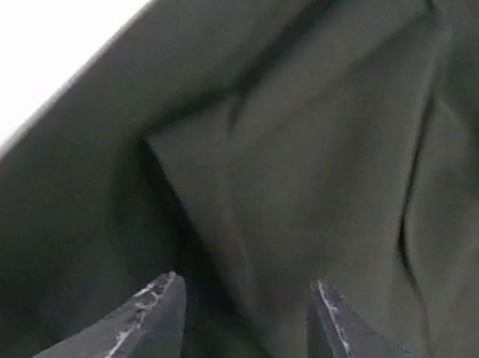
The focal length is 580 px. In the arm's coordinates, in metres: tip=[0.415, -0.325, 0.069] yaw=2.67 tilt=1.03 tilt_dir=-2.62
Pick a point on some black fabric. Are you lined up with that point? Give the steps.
Black fabric: at (329, 106)
Spot straight below the gripper: (156, 273)
Offset right in the picture ≈ 0.064 m
Offset up in the picture ≈ 0.056 m
Picture right, in the arm's axes = (cos(yaw), sin(yaw)) = (cos(2.67), sin(2.67)) = (-0.891, 0.454)
Picture up, in the arm's axes = (-sin(yaw), cos(yaw)) = (-0.454, -0.891)
Move = offset right * picture right + offset up * picture up = 0.064 * (-0.891, 0.454) + 0.056 * (-0.454, -0.891) = (-0.082, -0.021) m
Target = tip + move = (0.415, -0.325) + (-0.082, -0.021) = (0.333, -0.346) m
Length of the move = sqrt((-0.082)^2 + (-0.021)^2) = 0.085 m
Lined up (within 0.02 m)? 0.085 >= 0.02, so no
